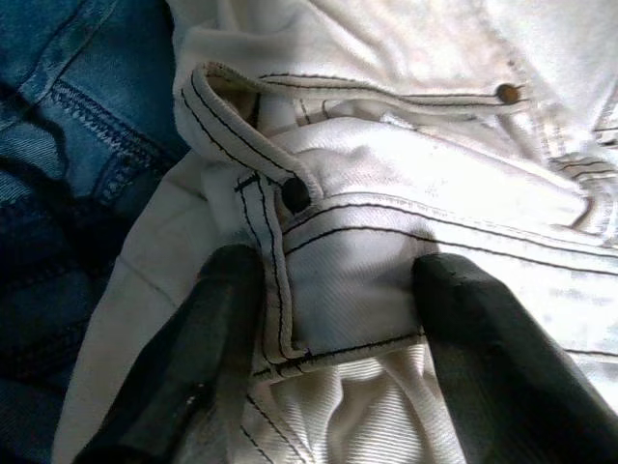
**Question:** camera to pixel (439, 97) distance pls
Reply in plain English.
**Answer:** Depth: 0.130m.

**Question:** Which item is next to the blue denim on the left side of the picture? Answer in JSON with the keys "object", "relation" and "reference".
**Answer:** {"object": "white denim garment", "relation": "next to", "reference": "blue denim"}

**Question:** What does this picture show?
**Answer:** A close-up of a white denim garment with dark stitching lying beside blue denim, with two dark gripper fingers reaching in from the bottom.

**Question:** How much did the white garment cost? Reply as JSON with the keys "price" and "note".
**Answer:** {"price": null, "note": "The photo doesn't show what the garment cost, so I can't tell."}

